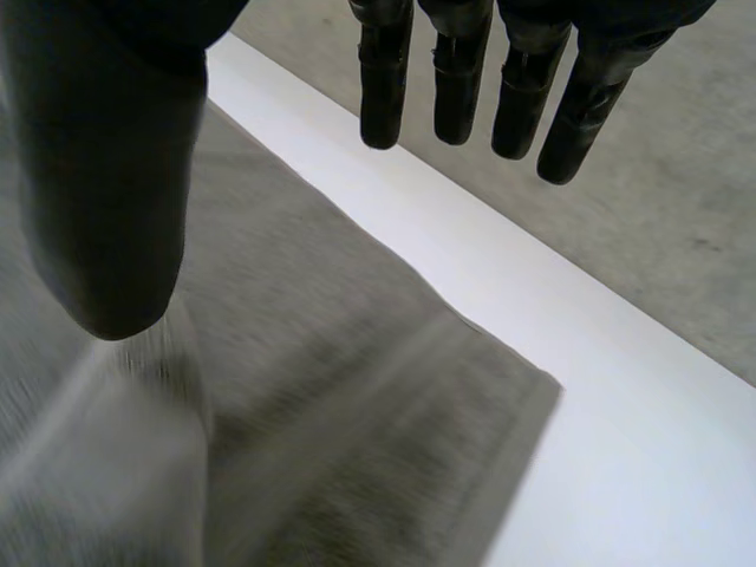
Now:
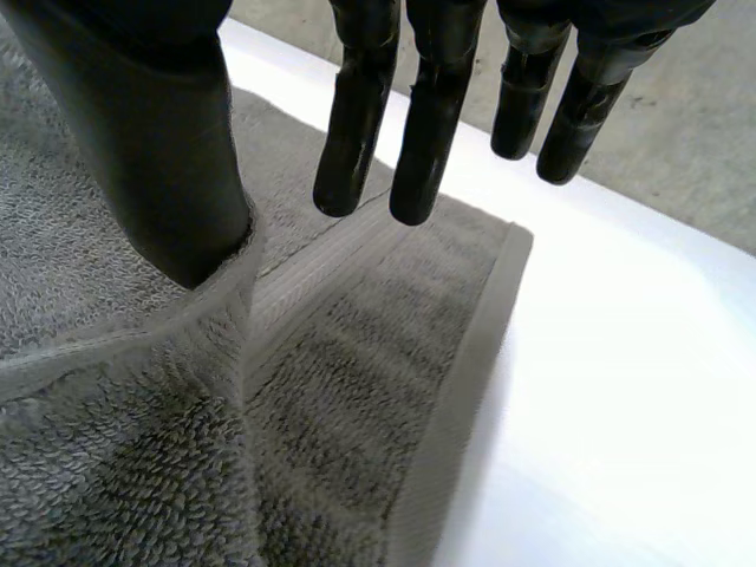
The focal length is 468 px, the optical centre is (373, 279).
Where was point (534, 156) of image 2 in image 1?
[586, 275]
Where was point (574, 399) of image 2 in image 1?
out of view
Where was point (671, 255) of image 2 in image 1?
[714, 412]
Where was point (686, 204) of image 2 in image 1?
[741, 355]
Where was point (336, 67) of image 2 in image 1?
[407, 154]
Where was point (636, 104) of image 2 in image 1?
[699, 246]
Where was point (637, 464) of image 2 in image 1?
out of view
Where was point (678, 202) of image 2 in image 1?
[732, 352]
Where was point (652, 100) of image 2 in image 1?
[717, 246]
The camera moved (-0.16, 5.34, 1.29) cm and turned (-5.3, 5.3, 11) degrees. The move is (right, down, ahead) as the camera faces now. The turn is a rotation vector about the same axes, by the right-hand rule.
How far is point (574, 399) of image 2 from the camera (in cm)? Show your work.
Match in image 1: out of view, so can't triangulate
Depth: about 29.6 cm
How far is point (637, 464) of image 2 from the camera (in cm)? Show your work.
Match in image 1: out of view, so can't triangulate
Depth: about 26.4 cm
